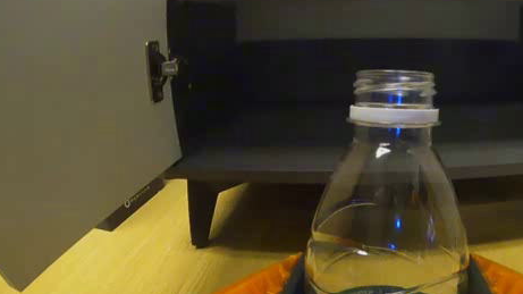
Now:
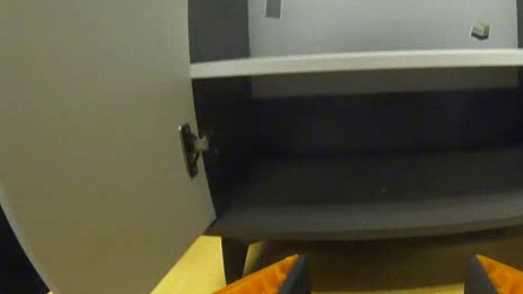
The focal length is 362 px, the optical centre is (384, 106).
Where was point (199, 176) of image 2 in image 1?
[164, 103]
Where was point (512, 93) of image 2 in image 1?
[512, 45]
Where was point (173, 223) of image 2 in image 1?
[131, 153]
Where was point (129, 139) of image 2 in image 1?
[89, 46]
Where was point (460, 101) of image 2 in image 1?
[457, 51]
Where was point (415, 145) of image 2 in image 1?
hidden
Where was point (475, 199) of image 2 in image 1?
[476, 145]
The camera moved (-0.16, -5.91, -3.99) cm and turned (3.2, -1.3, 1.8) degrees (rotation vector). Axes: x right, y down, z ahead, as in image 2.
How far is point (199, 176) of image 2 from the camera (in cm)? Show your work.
Same point in image 1: (164, 103)
Lens distortion: too large to triangulate
Depth by eye ≈ 34.1 cm
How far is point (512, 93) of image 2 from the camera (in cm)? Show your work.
Same point in image 1: (512, 45)
Lens distortion: too large to triangulate
Depth by eye ≈ 58.1 cm
